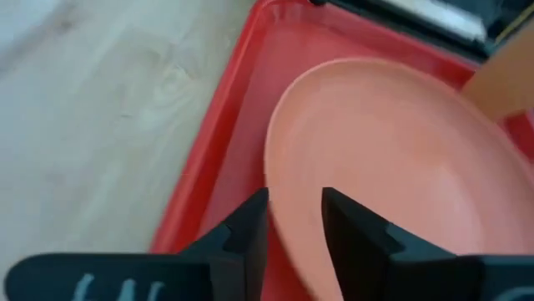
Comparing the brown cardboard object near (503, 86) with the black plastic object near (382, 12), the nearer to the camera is the brown cardboard object.
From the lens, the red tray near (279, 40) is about 28 centimeters away.
